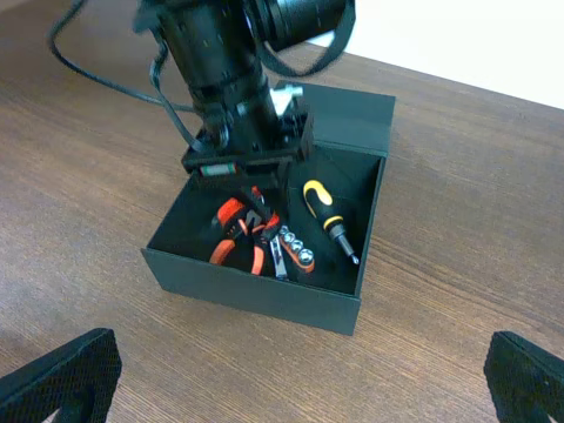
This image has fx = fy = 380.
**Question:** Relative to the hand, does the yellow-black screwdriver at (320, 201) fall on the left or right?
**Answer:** Right

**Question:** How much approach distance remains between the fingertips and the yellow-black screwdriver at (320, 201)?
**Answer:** Roughly 34.0 centimeters

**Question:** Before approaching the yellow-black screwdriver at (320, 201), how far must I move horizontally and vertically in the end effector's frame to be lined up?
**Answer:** Right 1.9 centimeters / down 10.5 centimeters

